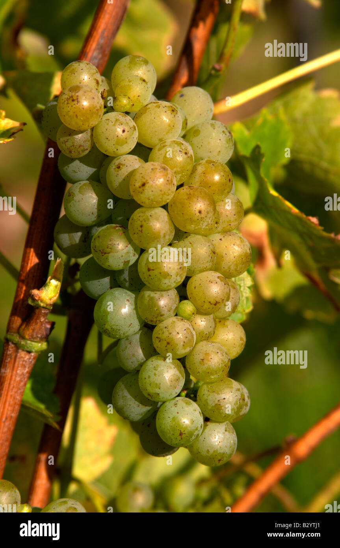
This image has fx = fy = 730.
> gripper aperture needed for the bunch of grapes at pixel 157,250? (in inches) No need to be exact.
2 inches.
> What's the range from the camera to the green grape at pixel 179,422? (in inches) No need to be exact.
8 inches.
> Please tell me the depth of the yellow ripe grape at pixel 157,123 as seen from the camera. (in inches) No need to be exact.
9 inches.
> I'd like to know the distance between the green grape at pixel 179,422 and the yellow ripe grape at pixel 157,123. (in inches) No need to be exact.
4 inches.
